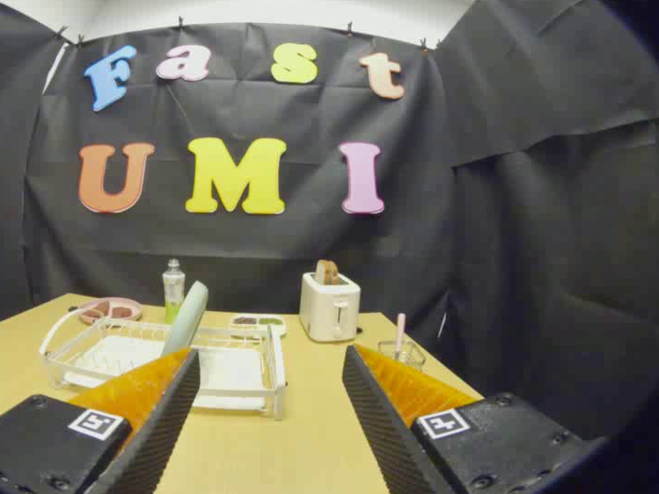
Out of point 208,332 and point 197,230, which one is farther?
point 197,230

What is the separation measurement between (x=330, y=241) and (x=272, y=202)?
26.3 cm

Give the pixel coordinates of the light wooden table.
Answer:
(250,457)

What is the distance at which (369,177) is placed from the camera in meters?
1.093

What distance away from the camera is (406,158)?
3.708 ft

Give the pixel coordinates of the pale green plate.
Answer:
[187,317]

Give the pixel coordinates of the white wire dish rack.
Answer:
[231,370]

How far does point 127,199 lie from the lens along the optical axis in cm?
87.7

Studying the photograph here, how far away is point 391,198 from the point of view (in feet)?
3.680

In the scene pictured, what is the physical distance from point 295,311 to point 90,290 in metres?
0.810

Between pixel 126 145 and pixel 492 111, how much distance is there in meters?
1.354

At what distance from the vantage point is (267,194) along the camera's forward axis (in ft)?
3.325

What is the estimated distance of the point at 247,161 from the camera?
3.242ft

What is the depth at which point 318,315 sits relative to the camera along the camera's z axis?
72.5 cm

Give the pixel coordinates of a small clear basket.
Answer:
[406, 355]

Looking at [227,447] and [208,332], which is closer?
[227,447]

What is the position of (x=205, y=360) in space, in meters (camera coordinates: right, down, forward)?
(-0.247, 0.279, 0.535)

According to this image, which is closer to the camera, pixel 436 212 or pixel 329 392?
pixel 329 392

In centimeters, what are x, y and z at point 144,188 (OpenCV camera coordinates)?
(-66.2, -24.1, 89.5)

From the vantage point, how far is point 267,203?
101.5cm

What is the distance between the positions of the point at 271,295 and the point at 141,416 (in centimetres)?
98.1
